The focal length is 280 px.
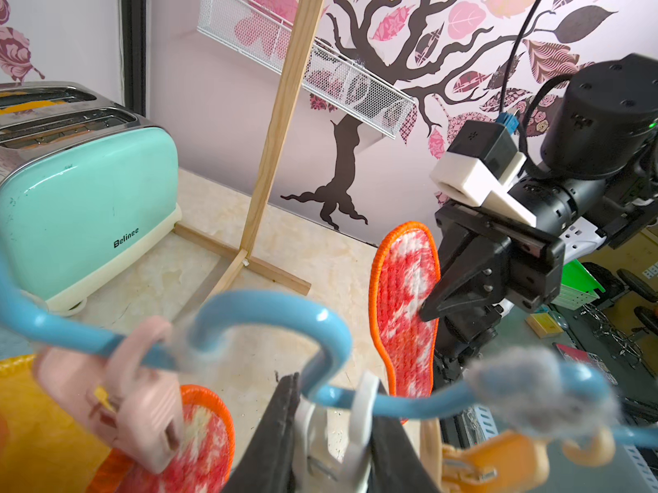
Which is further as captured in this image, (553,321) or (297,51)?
(553,321)

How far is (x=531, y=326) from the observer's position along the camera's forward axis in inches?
30.62

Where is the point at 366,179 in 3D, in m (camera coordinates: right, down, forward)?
(0.098, -0.168, 0.725)

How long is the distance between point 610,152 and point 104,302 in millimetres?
570

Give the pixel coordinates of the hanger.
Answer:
(265,300)

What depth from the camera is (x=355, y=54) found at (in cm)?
55.9

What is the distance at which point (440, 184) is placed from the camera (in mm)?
205

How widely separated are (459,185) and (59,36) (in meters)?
0.65

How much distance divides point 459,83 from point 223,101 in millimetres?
529

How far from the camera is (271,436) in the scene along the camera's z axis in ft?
0.22

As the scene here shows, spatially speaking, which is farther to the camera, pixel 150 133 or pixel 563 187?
pixel 150 133

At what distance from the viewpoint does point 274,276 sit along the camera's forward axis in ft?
1.74

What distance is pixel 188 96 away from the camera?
637mm

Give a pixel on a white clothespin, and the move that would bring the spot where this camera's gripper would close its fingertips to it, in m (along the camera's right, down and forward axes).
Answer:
(364, 401), offset (0.011, -0.006, -0.017)

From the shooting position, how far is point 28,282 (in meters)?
0.29

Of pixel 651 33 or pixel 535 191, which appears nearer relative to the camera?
pixel 535 191

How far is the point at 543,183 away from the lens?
0.823ft

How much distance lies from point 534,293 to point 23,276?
1.624ft

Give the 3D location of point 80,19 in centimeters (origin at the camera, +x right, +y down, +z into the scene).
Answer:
(-42.9, -36.8, 45.6)
